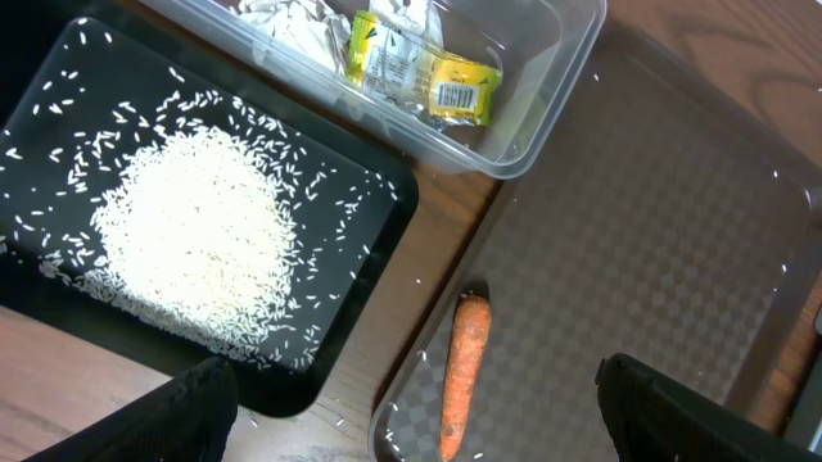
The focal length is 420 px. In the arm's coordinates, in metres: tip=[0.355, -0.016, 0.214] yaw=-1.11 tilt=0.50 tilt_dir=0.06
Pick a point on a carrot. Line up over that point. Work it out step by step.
Carrot: pixel (472, 321)
Spot straight below the gripper: (350, 276)
Offset right in the image: about 0.086 m
Offset up in the image: about -0.031 m
Image right, in the arm's axes = (cos(yaw), sin(yaw)) = (cos(-1.11), sin(-1.11)) = (0.445, -0.896)
Image up, in the arm's axes = (-sin(yaw), cos(yaw)) = (0.896, 0.445)
Move = offset right * image right + offset up * image up = 0.086 * (0.445, -0.896) + (-0.031) * (0.896, 0.445) = (0.010, -0.091) m
Target = tip + move = (0.355, -0.016) + (0.010, -0.091) = (0.365, -0.107) m
Distance to move = sqrt(0.010^2 + (-0.091)^2) = 0.092 m
Lined up before the move (within 0.02 m)? 0.092 >= 0.02, so no
